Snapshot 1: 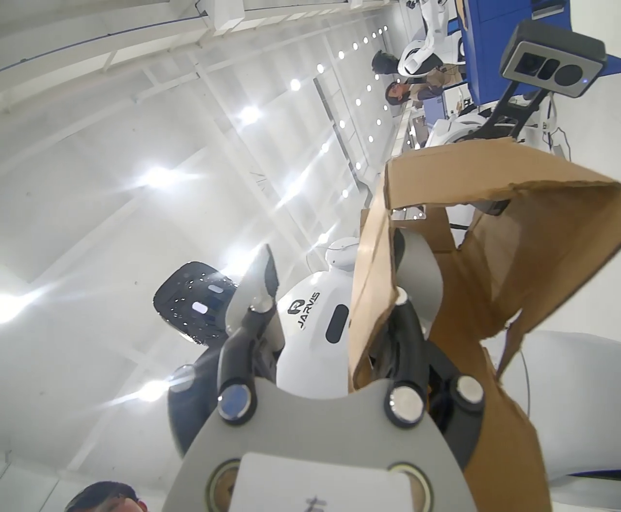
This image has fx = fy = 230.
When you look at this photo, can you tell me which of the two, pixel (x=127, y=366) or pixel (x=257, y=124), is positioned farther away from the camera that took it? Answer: pixel (x=257, y=124)
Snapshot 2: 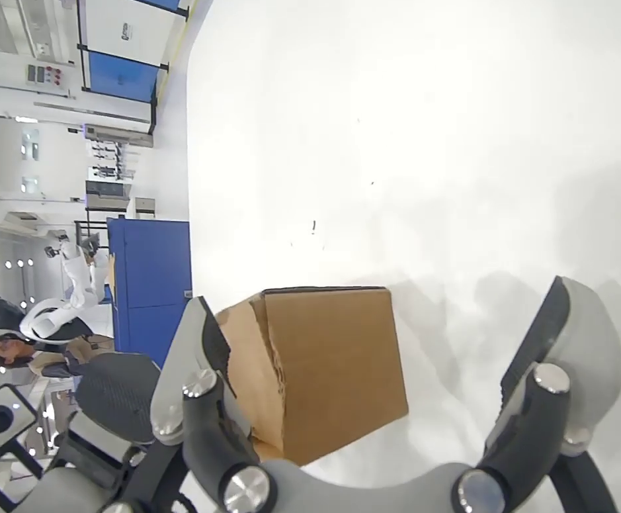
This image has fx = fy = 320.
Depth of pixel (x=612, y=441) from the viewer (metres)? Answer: 0.09 meters
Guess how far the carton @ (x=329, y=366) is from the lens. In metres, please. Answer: 0.15 meters
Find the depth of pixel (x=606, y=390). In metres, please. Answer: 0.06 meters
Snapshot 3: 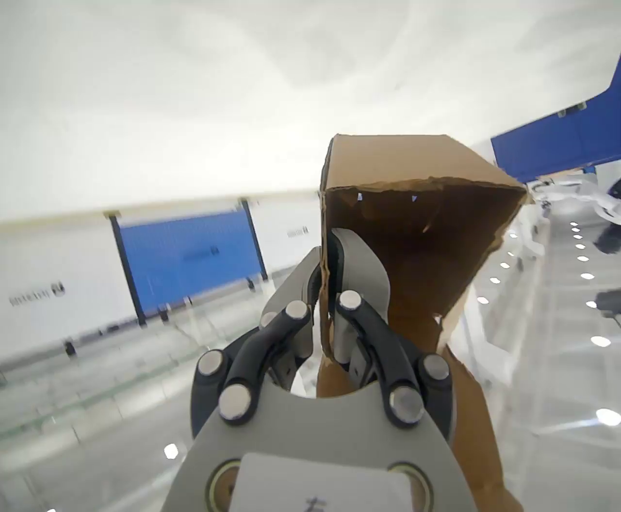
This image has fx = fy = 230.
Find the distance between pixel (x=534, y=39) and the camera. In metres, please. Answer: 0.20 meters
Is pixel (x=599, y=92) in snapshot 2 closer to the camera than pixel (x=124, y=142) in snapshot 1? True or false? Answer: true
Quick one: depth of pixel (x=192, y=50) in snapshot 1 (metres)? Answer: 3.21 meters
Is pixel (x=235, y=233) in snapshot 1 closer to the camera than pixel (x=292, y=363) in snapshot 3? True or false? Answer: false
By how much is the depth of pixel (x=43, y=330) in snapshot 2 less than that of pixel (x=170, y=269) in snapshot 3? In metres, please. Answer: 1.10 meters
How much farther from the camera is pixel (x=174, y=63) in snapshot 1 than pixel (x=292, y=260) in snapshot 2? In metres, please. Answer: 2.77 meters
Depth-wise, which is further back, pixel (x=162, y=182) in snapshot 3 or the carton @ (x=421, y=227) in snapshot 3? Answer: pixel (x=162, y=182) in snapshot 3
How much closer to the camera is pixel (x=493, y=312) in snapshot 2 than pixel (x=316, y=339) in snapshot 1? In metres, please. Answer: 0.22 meters
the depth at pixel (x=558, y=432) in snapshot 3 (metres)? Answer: 2.58 meters
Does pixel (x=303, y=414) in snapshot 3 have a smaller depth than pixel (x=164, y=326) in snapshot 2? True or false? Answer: true
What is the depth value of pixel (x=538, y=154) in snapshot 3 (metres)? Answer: 0.98 meters
